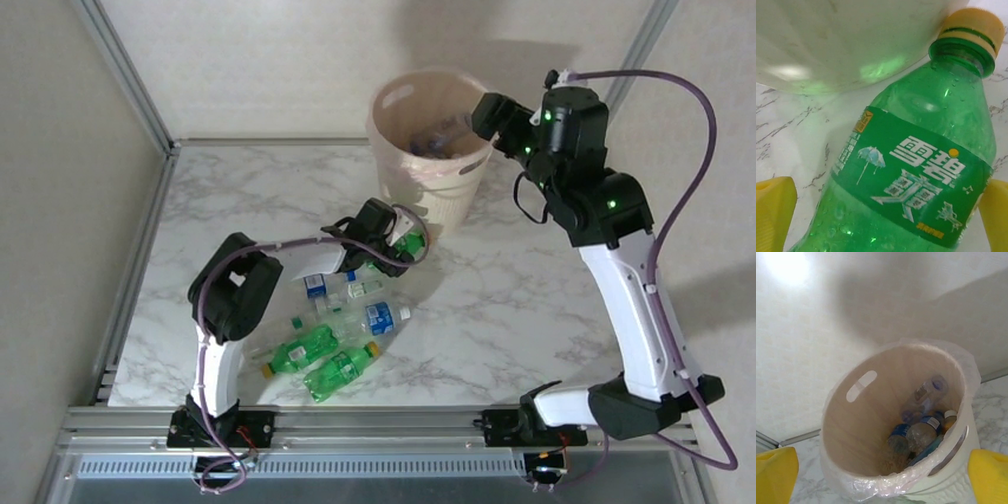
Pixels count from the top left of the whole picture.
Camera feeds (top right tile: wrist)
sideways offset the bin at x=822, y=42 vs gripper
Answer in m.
Left by 0.024 m
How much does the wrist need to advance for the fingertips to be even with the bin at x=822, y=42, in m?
Roughly 0.011 m
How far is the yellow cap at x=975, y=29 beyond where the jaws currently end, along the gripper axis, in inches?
Roughly 1.2 in
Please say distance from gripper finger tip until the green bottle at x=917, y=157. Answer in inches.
Roughly 1.3 in
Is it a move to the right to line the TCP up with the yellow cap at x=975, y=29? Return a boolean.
True
